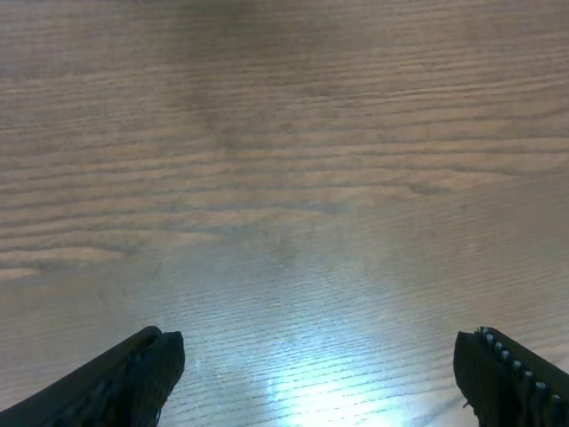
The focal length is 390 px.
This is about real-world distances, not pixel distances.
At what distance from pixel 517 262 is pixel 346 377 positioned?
0.625 ft

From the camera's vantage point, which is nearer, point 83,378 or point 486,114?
point 83,378

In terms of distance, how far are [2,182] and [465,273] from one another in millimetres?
381

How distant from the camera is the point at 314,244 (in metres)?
0.324

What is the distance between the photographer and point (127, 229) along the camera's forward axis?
311 millimetres

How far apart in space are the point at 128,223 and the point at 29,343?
0.115 metres

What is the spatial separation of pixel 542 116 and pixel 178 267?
355 mm

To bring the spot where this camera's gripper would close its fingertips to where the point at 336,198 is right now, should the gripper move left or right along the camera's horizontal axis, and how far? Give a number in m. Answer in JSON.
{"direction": "right", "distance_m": 0.036}

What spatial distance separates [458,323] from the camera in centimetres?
33.7

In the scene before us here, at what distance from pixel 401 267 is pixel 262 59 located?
211 millimetres

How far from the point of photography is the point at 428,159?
0.332 metres

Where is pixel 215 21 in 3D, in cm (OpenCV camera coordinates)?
(-5.5, -15.4, 31.4)

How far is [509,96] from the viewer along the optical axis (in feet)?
1.108

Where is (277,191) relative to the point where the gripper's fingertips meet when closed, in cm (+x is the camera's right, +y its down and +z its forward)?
(-1.3, -5.2, 22.6)

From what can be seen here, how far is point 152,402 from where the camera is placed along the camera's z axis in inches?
3.56

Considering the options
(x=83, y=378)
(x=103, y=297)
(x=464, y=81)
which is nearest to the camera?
(x=83, y=378)

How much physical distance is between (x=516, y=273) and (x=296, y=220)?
213mm

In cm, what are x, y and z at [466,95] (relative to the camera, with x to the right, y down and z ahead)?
(16.5, -10.7, 33.4)

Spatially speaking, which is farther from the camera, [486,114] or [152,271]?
[486,114]

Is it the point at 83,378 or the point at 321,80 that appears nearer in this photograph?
the point at 83,378

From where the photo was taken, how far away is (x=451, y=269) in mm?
335

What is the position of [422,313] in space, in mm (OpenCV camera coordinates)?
(123, 90, 334)

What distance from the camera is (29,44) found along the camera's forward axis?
303mm

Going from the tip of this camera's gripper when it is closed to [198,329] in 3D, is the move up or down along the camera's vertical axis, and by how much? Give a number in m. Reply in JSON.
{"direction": "down", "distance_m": 0.059}

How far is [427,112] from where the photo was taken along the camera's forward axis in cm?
33.1

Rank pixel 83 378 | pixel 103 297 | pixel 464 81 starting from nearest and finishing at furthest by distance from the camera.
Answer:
pixel 83 378 → pixel 103 297 → pixel 464 81

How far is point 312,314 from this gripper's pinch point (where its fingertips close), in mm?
236
